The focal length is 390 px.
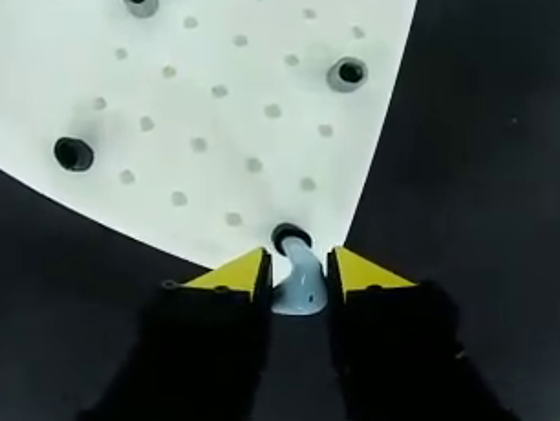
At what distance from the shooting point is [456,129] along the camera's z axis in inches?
5.80

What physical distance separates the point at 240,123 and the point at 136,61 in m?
0.044

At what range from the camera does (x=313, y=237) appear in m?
0.138

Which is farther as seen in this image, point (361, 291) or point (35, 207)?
point (35, 207)

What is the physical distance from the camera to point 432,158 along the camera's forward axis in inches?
5.80

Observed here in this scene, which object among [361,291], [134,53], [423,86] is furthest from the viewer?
[423,86]

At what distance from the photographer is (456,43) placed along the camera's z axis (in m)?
0.144

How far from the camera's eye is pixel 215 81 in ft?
0.421

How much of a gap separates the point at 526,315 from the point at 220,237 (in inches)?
5.94

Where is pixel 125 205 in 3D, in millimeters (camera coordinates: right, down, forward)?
(-54, 1, 130)

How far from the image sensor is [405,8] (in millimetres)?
133

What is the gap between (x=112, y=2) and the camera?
12.0 cm

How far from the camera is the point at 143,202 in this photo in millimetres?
130

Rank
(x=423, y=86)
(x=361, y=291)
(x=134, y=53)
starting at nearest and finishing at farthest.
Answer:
(x=361, y=291) → (x=134, y=53) → (x=423, y=86)

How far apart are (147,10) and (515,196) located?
0.566ft

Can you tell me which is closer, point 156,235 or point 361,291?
point 361,291

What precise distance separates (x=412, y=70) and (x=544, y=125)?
7.7 centimetres

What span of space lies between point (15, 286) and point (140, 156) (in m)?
0.084

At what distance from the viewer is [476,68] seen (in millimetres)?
146

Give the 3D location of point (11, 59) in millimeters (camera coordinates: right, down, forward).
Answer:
(-108, -51, 118)

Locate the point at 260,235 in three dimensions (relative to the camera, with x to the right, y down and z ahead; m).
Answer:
(-0.007, 0.009, 0.136)

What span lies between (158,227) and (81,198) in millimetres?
31
